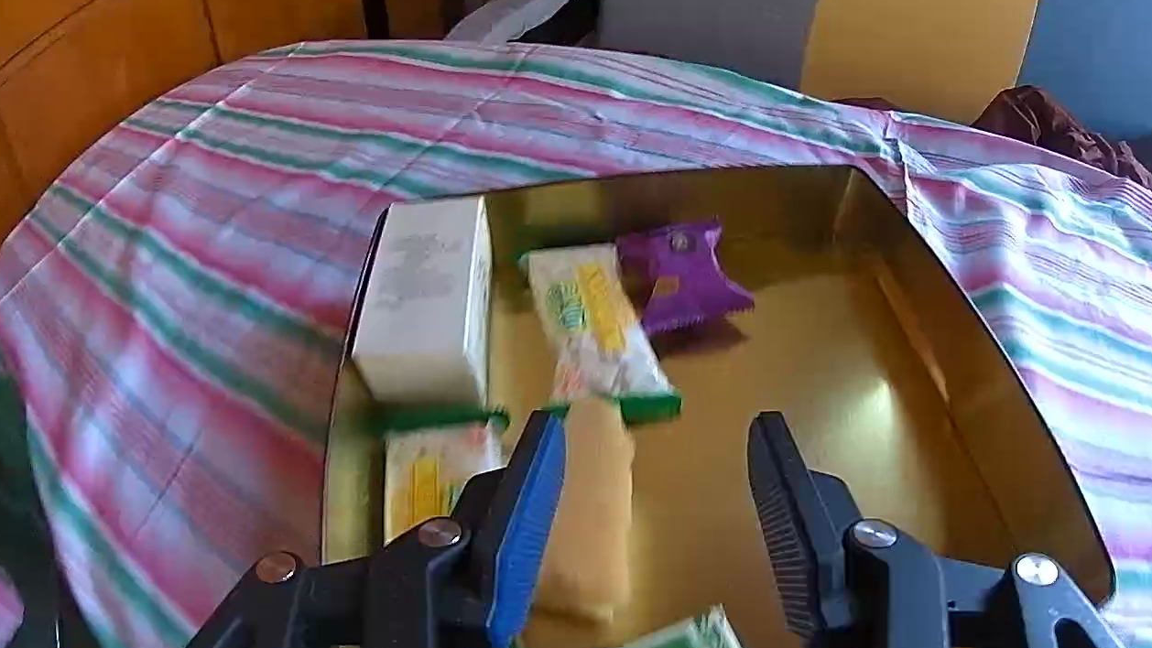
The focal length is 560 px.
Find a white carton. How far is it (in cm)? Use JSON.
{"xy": [429, 297], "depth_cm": 22.6}
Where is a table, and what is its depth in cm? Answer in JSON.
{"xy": [209, 205], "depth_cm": 34.5}
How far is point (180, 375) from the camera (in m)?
0.238
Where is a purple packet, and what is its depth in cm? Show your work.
Location: (682, 272)
Opposite edges: (661, 226), (704, 325)
Size in pixels = √((704 − 661)² + (325 − 226)²) = 108 px
True size ≈ 5.6 cm
Distance = focal length × true size ÷ size in pixels = 560 × 5.6 ÷ 108 = 29.0 cm
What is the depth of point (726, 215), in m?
0.324
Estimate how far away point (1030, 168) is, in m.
0.418
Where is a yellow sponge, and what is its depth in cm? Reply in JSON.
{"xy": [591, 515], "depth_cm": 16.1}
